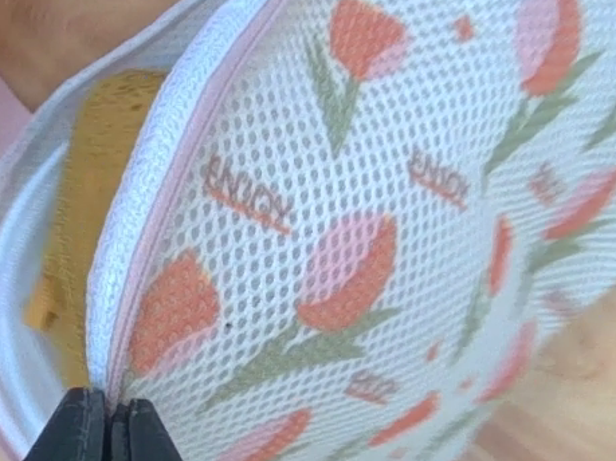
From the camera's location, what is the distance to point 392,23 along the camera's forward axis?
0.197m

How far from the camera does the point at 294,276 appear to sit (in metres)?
0.168

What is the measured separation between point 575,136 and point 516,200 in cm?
3.1

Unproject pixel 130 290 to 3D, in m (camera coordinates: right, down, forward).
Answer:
(-0.028, 0.009, 0.136)

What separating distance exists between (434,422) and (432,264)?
0.233 feet

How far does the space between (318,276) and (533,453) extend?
0.633 feet

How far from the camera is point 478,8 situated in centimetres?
22.0

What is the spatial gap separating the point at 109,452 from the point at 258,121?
0.073 m

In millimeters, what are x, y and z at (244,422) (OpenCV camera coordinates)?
(-12, 38, 168)

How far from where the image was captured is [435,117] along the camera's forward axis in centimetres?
20.2

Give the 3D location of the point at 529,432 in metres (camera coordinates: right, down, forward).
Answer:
(0.078, 0.074, 0.333)

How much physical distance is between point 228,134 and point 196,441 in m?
0.057

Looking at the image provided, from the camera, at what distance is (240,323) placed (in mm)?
160

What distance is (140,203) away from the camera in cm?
13.7

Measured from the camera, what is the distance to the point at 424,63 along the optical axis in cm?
20.2

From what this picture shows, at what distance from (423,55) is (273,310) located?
71 millimetres

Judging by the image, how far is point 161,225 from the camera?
0.140 m

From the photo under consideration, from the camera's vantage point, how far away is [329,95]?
0.179 m
